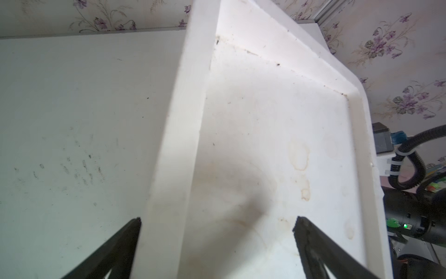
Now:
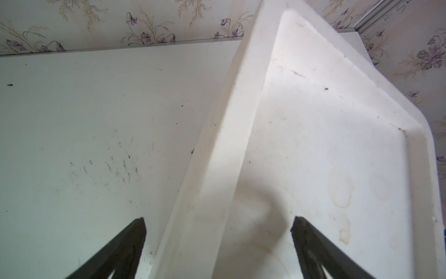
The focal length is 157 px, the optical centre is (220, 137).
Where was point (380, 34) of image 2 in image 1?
[335, 26]
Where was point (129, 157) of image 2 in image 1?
[90, 156]
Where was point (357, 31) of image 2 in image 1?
[316, 23]
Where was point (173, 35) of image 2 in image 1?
[132, 21]
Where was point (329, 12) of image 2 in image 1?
[290, 3]
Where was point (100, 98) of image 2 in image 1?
[47, 93]
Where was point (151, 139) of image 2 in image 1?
[114, 135]
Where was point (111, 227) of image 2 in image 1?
[73, 234]
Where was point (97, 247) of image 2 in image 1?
[58, 258]
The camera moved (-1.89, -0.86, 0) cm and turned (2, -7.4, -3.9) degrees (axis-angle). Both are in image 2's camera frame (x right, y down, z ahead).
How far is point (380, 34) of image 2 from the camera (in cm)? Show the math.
In image 1: (335, 26)
Lens distortion: small, but non-square pixels can throw off triangulation
Estimated depth ≈ 58.1 cm
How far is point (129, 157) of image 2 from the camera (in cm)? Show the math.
In image 1: (90, 156)
Lens distortion: small
With the camera's turn undone = (90, 156) rotated by (-2, 7.4, 3.9) degrees = (120, 152)
Shift in x = 120 - 129 = -9 px, too small to triangulate
Estimated depth ≈ 30.7 cm
